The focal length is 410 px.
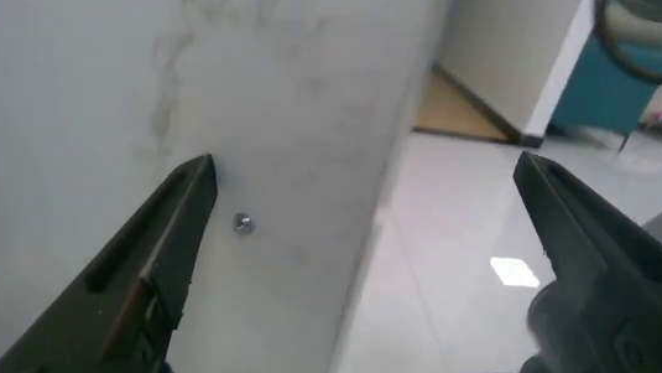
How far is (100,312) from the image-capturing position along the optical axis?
0.238ft

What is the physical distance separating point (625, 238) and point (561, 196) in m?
0.02

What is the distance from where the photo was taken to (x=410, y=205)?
4.146ft

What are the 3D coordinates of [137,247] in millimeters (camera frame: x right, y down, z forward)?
(-42, 13, 87)

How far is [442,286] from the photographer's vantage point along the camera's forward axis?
3.238 ft

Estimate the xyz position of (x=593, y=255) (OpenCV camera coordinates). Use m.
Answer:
(0.056, 0.015, 0.085)

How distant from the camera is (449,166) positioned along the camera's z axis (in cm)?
155.1

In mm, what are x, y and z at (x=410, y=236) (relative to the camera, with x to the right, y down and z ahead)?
(219, 139, 1131)

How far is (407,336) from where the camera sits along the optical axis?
2.758ft

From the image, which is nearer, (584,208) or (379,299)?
(584,208)

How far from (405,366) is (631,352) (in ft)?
2.55

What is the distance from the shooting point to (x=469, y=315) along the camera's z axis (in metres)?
0.92

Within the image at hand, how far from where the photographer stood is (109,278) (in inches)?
3.13

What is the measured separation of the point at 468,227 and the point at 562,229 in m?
1.20

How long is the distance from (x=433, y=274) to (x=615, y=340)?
3.210ft

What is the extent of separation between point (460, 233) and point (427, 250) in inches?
6.52

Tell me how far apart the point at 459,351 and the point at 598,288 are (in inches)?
33.19

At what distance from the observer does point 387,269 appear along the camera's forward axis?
995mm

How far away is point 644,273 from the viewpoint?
78 mm
